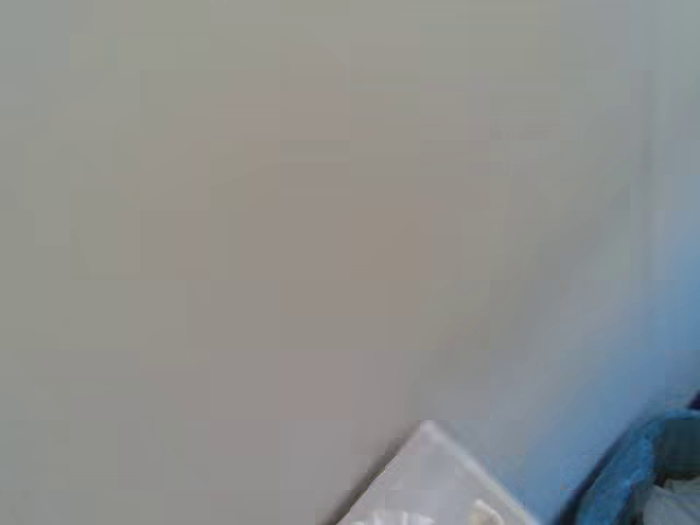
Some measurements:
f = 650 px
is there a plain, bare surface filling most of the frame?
yes, it does

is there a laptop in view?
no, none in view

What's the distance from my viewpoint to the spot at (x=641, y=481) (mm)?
943 mm.

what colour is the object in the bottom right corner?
It's blue.

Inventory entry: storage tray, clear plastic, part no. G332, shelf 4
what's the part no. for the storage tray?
G332

